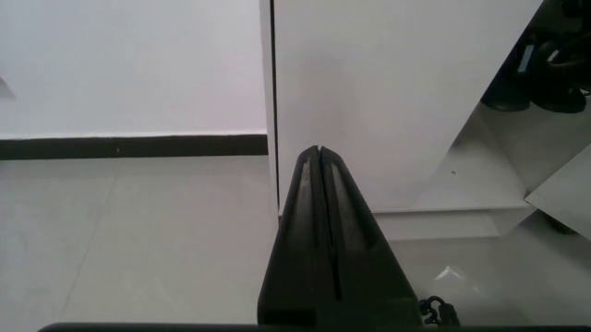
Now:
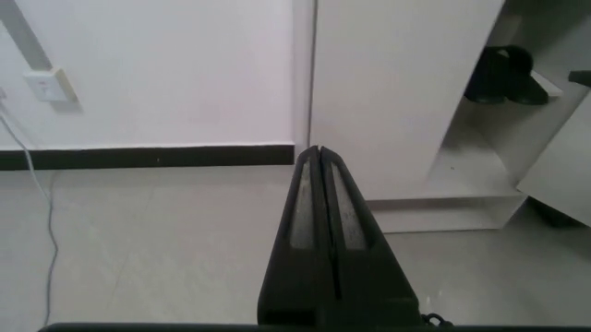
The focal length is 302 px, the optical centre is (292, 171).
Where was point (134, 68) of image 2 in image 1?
[66, 45]
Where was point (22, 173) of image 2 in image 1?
out of view
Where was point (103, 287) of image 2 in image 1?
[49, 305]
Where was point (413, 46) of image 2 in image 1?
[412, 40]
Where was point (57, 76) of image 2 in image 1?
out of view
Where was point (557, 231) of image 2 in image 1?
[565, 241]
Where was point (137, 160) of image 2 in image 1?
[91, 150]
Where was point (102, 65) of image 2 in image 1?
[25, 40]
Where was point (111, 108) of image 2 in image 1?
[48, 92]
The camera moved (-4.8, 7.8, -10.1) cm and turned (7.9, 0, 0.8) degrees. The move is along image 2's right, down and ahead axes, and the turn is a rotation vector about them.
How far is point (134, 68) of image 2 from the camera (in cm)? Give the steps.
Match in image 1: (66, 45)
Lens distortion: small
Corrected for the turn = (66, 45) rotated by (-7.9, 0, -0.8) degrees = (75, 94)
Shift in x = 75 - 134 = -59 px
Pixels from centre = 75 - 292 = -217 px
Depth = (focal length * move right - pixels from centre * move ahead) / shift = (302 * (-4.8) - (-217) * (-10.1)) / (-59) = (-1449.6 - 2191.7) / (-59) = -3641.3 / (-59) = 61.7 cm
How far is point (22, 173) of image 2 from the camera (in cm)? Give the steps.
Match in image 1: out of view, so can't triangulate
Estimated depth ≈ 75.3 cm
